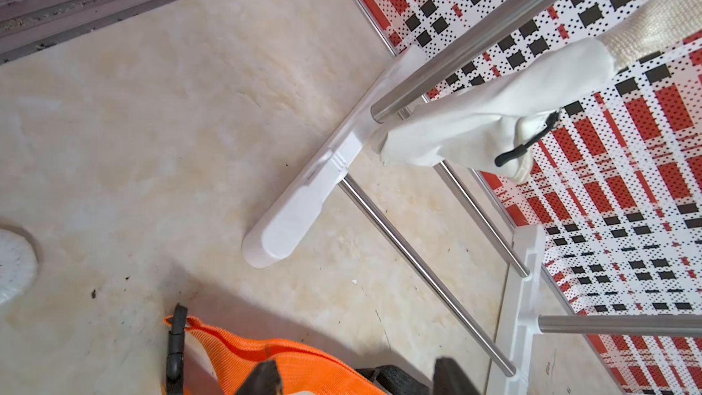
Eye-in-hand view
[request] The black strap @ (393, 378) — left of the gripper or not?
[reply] No
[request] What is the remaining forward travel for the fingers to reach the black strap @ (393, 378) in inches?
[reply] Approximately 6.2 inches
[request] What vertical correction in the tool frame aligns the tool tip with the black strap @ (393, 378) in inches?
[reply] Down by 8.8 inches
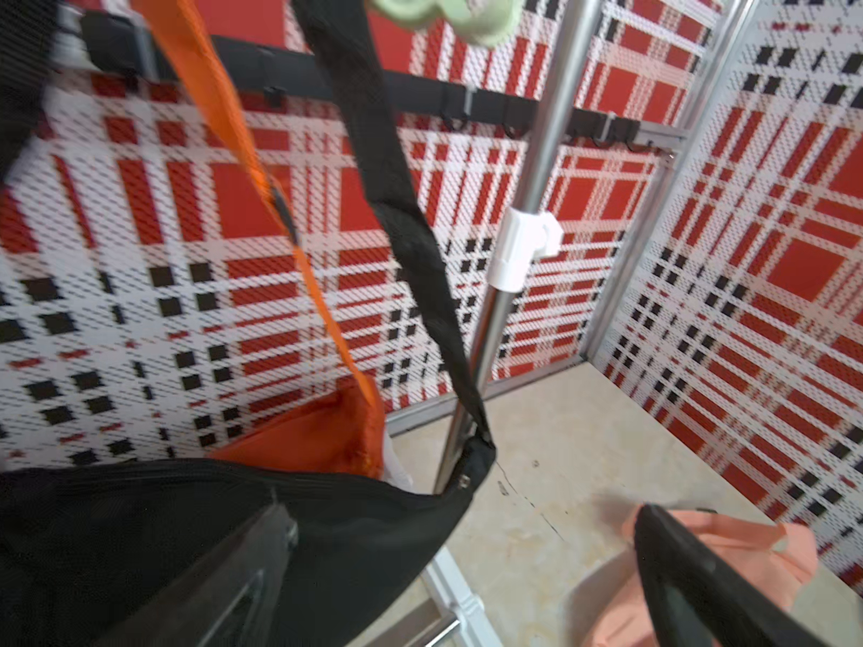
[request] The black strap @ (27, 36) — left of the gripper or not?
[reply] Yes
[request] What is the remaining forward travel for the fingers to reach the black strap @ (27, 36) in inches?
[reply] Approximately 7.6 inches
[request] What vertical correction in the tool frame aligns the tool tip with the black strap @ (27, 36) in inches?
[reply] Up by 5.1 inches
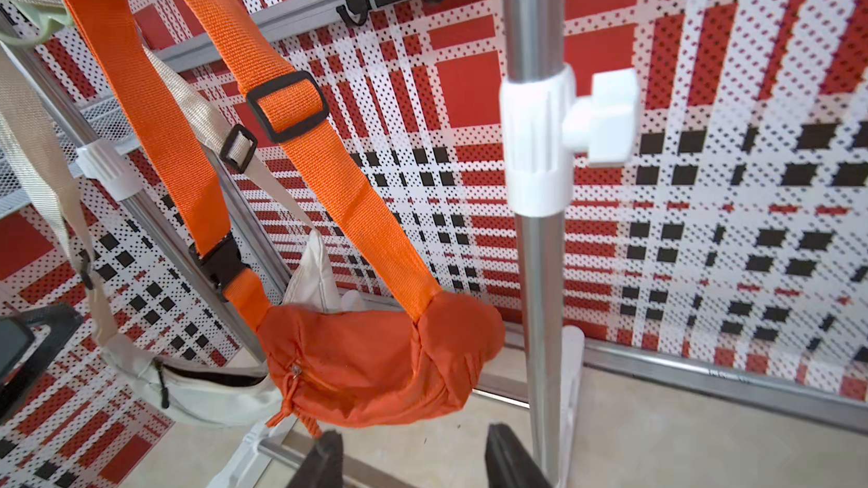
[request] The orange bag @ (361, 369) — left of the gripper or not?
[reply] Yes
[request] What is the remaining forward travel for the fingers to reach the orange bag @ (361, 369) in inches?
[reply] Approximately 8.7 inches
